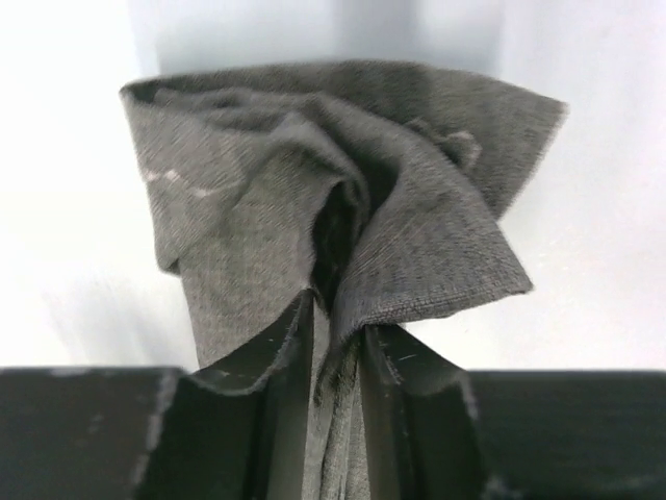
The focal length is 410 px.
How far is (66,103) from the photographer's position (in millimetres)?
177

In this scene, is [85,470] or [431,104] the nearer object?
[85,470]

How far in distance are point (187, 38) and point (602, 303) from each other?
0.190 meters

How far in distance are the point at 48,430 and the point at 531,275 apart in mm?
162

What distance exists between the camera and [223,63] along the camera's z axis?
0.154 m

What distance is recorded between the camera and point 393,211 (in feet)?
0.423

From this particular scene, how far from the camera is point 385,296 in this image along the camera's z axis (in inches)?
4.55

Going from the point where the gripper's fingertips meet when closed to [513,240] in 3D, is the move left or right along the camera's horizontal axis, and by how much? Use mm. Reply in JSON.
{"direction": "right", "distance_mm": 69}

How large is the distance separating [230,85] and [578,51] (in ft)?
0.384

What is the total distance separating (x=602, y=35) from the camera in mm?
123

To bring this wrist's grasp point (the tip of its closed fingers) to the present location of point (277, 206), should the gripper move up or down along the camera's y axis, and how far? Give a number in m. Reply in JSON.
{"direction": "up", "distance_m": 0.034}

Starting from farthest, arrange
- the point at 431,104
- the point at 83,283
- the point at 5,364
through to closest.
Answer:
1. the point at 5,364
2. the point at 83,283
3. the point at 431,104

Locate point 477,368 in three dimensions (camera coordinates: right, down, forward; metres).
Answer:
(0.064, 0.053, 0.188)

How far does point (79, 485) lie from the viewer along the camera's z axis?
0.029 m

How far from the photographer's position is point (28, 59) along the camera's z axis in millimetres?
173

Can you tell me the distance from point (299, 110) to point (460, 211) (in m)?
0.065

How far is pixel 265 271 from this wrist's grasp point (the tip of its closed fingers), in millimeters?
33

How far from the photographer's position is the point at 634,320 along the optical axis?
15.8 cm

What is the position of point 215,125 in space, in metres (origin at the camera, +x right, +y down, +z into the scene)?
(-0.042, -0.044, 0.138)

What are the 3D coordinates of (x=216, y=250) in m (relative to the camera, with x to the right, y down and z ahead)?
(-0.050, -0.001, 0.167)

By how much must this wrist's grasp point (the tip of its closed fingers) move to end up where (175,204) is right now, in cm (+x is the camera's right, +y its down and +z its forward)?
(-6.0, -3.5, 0.3)

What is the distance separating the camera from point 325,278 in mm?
151

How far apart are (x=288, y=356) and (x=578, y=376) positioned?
0.202ft

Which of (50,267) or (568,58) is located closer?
(568,58)

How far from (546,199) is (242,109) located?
11.4 centimetres

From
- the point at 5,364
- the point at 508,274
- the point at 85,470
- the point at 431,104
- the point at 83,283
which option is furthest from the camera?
the point at 5,364

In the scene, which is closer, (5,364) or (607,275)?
(607,275)
